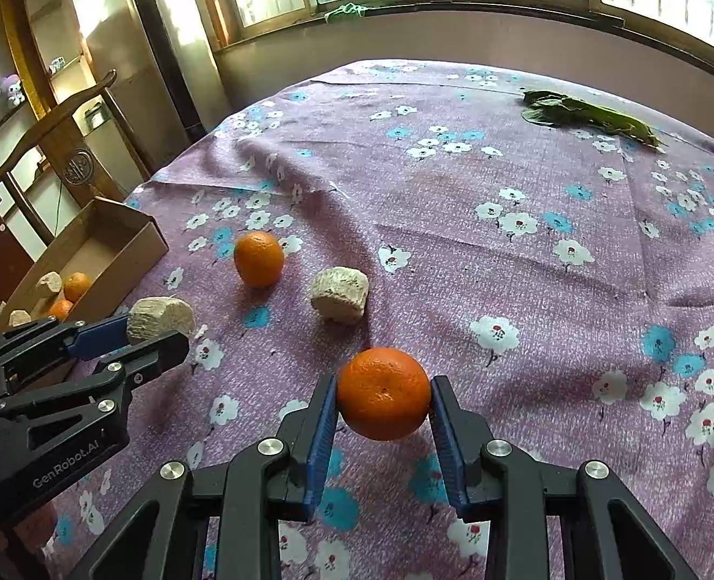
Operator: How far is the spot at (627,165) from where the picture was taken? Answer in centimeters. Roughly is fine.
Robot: It's about 23 centimeters away.
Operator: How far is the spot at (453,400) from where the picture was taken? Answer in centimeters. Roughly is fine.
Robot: It's about 10 centimeters away.
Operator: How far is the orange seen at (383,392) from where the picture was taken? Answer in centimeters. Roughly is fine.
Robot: It's about 10 centimeters away.
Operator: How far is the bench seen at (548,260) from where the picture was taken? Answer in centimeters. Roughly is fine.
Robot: It's about 18 centimeters away.
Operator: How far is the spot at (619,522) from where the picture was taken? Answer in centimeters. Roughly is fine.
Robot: It's about 4 centimeters away.
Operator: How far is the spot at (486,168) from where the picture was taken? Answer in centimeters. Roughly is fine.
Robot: It's about 26 centimeters away.
